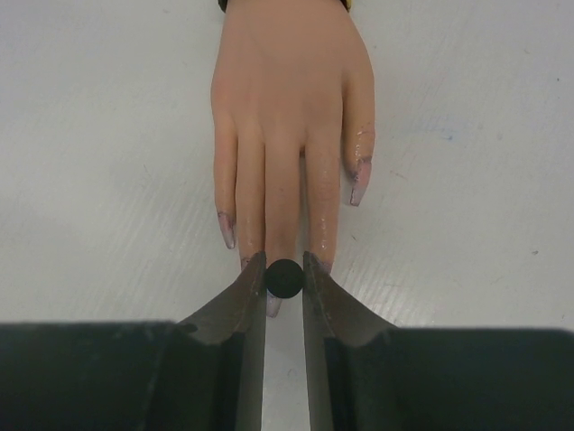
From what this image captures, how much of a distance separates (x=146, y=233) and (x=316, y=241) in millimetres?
96

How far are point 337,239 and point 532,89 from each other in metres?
0.142

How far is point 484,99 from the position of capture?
0.201 m

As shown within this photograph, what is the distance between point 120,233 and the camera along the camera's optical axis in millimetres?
198

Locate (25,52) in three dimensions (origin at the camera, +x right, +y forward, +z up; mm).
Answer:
(-158, 214, 99)

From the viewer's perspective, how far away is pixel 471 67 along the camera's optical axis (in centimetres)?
20.4

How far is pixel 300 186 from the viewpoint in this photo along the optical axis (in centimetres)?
18.1

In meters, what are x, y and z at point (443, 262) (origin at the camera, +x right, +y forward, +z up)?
(0.085, 0.189, -0.025)

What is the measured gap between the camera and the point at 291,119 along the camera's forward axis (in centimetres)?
17.3

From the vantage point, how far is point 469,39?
0.676ft

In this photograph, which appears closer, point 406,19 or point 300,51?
point 300,51

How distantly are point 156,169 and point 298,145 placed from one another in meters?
0.085

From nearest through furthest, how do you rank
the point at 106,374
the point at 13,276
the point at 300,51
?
the point at 106,374 < the point at 300,51 < the point at 13,276

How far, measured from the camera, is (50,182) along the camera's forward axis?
0.203 metres

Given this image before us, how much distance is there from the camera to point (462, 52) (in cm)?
20.5

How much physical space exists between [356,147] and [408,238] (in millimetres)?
58

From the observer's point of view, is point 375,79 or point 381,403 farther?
point 375,79

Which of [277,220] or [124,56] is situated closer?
[277,220]

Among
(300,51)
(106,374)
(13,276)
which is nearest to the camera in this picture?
(106,374)

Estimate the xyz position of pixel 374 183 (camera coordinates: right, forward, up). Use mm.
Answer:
(49, 196, 18)

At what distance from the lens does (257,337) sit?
3.28 inches

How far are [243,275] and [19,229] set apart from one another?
0.535 ft

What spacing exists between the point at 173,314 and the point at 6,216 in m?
0.113
